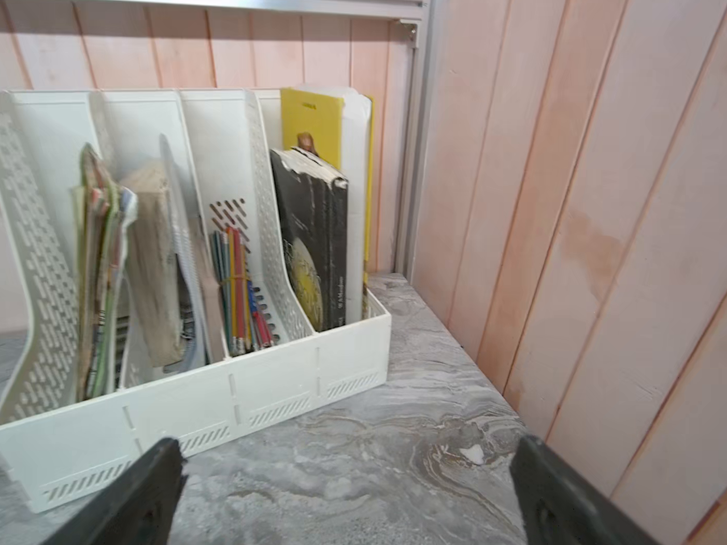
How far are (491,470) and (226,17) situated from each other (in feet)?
1.782

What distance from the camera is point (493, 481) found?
32.7cm

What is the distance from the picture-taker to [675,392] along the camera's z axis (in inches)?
10.22

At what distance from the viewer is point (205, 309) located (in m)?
0.286

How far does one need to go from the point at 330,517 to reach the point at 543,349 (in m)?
0.248

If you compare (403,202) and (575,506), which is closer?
(575,506)

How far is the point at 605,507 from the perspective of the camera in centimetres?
7.5

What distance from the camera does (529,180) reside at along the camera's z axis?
13.96 inches

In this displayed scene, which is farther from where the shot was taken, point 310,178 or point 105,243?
point 310,178

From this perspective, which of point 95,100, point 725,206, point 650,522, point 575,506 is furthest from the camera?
point 95,100

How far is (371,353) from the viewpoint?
36.4 cm

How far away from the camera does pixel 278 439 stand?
1.132ft

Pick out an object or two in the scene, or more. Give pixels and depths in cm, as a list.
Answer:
- file holder [196,411]: 28.8 cm

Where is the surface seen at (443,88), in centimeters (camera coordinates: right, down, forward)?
(10.7, -23.1, 46.3)

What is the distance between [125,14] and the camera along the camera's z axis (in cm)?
37.0

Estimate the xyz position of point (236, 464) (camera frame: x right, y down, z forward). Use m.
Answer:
(-0.118, 0.166, 0.324)

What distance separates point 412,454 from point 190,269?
256mm

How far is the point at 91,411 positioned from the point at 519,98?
45.4 cm
